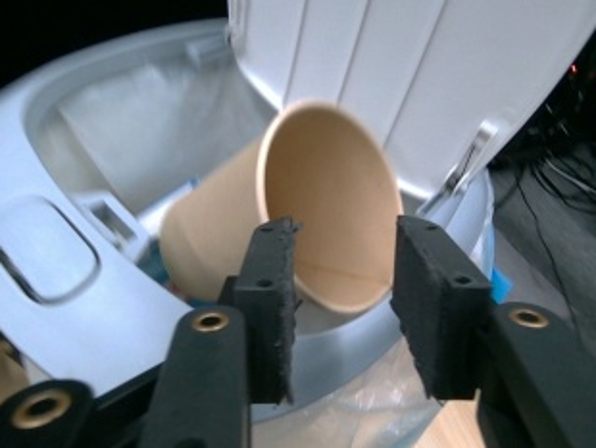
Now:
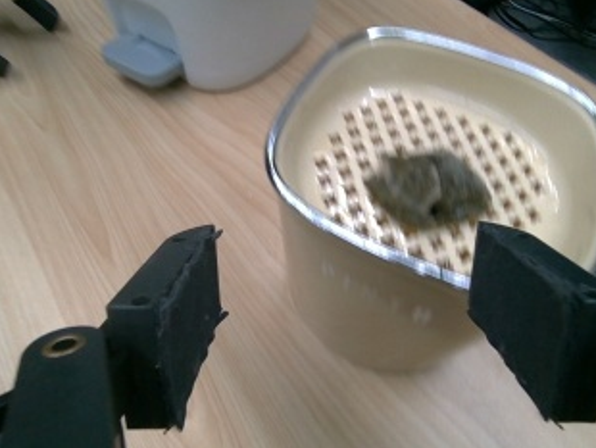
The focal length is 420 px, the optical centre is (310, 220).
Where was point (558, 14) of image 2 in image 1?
[594, 183]
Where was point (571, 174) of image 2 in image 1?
out of view
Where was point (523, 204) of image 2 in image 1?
out of view
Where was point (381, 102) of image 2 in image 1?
out of view
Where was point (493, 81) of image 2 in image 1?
out of view
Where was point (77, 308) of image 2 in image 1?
out of view
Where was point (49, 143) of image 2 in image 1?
out of view
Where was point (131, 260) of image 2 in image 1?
out of view
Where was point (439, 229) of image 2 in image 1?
out of view
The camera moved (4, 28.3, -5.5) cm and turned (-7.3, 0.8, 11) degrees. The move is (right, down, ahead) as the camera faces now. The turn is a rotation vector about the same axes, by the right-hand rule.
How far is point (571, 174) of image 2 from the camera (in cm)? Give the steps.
In image 1: out of view, so can't triangulate
Estimated depth: about 19.4 cm
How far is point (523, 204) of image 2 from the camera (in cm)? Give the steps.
In image 1: out of view, so can't triangulate
Estimated depth: about 19.0 cm
